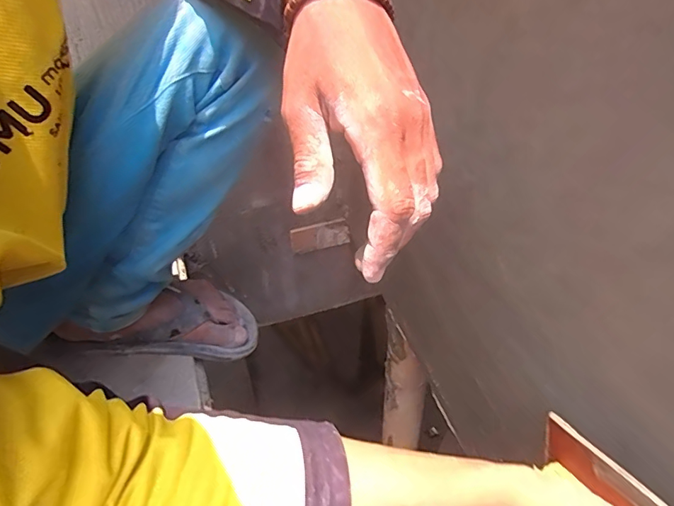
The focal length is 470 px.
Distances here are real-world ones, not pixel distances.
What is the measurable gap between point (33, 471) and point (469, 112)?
0.39 m

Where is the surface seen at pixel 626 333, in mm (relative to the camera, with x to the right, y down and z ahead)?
(191, 53, 312)

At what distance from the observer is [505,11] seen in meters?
0.35

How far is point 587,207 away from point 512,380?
8.15 inches

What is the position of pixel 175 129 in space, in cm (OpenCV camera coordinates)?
(-13.5, -10.3, 39.3)

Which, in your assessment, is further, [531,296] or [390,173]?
[531,296]

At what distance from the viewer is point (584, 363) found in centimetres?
35.7

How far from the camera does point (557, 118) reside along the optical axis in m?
0.33

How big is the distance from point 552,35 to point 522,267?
0.18 m

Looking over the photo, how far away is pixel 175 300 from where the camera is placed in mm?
594

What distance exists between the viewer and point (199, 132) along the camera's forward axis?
409mm

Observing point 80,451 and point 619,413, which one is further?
point 619,413

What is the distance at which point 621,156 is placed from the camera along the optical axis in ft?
0.95

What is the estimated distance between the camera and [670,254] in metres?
0.27

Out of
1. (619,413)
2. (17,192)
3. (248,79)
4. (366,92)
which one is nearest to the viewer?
(366,92)

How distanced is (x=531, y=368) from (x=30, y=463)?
38.0cm

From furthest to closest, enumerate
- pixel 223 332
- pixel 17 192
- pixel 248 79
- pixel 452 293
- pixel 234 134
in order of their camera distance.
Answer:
pixel 223 332 > pixel 452 293 > pixel 234 134 > pixel 248 79 > pixel 17 192

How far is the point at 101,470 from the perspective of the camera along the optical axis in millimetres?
242

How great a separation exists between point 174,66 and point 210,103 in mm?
39

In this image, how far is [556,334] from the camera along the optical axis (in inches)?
14.96

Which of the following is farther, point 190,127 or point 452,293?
point 452,293

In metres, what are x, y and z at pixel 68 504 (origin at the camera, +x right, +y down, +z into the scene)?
(-0.131, 0.123, 0.230)

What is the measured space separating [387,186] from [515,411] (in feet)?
1.10
